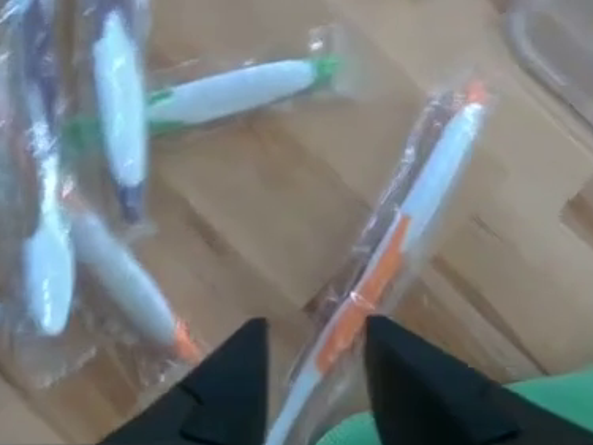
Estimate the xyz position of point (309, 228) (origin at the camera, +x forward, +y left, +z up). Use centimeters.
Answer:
(17.7, -0.4, -0.2)

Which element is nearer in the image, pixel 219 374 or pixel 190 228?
pixel 219 374

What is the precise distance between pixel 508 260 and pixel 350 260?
0.182ft

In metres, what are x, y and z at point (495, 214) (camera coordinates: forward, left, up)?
(0.182, -0.070, 0.003)

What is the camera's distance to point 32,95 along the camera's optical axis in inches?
6.62

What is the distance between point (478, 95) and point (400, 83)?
0.028 meters

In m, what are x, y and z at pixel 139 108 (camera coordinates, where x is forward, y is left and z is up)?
(0.168, 0.052, 0.037)

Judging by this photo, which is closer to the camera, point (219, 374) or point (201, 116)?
point (219, 374)

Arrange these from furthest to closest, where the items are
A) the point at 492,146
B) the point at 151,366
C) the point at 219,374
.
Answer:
the point at 492,146 → the point at 151,366 → the point at 219,374

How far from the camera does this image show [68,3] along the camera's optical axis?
0.179 metres

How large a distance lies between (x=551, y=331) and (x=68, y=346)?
0.536ft

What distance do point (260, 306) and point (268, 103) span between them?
0.232 ft

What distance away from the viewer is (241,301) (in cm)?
17.1

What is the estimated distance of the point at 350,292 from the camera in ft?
0.562

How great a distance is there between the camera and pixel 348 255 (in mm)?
176

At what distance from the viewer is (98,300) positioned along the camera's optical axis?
16.7cm

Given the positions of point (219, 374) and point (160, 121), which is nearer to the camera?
point (219, 374)

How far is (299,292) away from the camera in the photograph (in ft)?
0.568

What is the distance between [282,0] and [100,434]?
163 mm

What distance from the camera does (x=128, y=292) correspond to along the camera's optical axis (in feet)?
0.535

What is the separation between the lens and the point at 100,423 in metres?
0.162

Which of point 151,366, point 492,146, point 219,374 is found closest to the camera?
point 219,374
